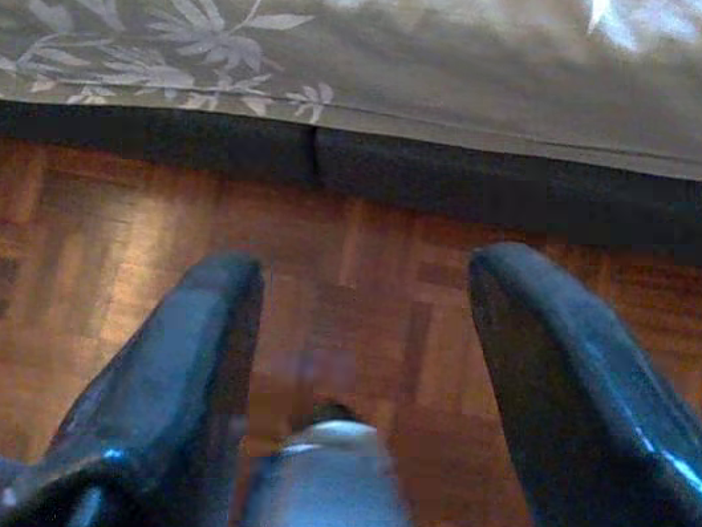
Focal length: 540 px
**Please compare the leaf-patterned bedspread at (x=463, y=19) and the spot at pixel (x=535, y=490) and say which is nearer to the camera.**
The spot at pixel (x=535, y=490).

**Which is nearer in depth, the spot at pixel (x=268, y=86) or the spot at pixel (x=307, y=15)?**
The spot at pixel (x=307, y=15).

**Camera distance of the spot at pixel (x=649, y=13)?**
295 mm.

